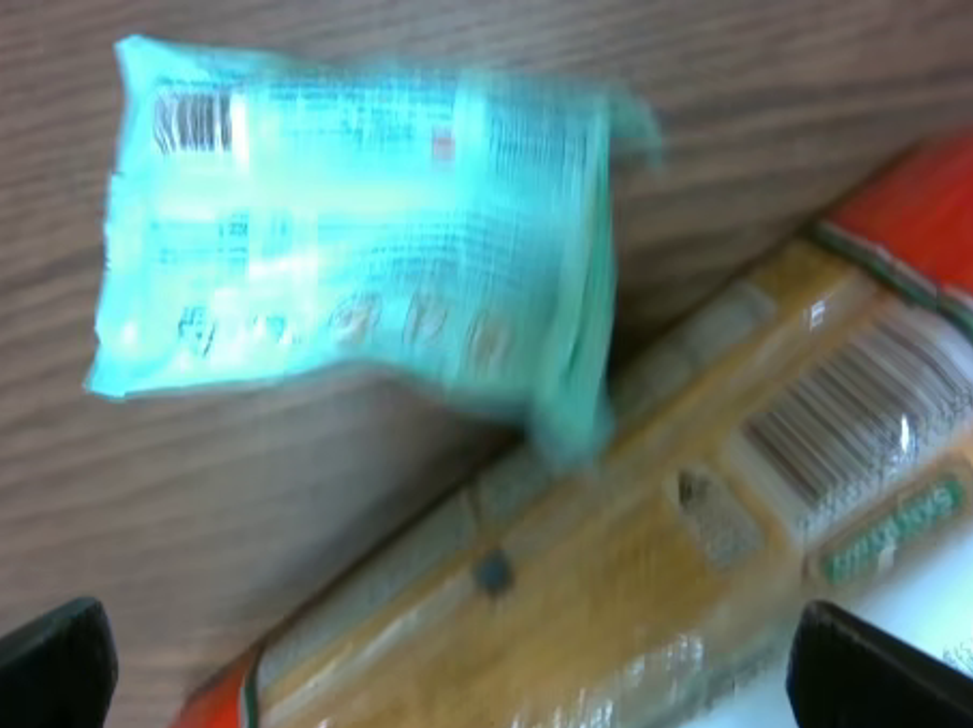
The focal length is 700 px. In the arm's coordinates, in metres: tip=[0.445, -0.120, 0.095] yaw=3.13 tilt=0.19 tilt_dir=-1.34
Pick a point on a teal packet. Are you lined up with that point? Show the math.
Teal packet: pixel (361, 217)
Where the gripper would land: (466, 423)
Offset right in the picture ≈ -0.024 m
Offset up in the picture ≈ 0.054 m
Picture right, in the arm's axes = (cos(yaw), sin(yaw)) = (cos(3.13), sin(3.13)) = (-1.000, 0.012)
Picture up, in the arm's axes = (-sin(yaw), cos(yaw)) = (-0.012, -1.000)
Move = offset right × picture right + offset up × picture up = -0.024 × (-1.000, 0.012) + 0.054 × (-0.012, -1.000) = (0.023, -0.054) m
New position = tip + move = (0.445, -0.120) + (0.023, -0.054) = (0.468, -0.174) m
Length of the move = √(0.023² + (-0.054)²) = 0.059 m
Lined up (within 0.02 m)? 0.059 ≥ 0.02, so no
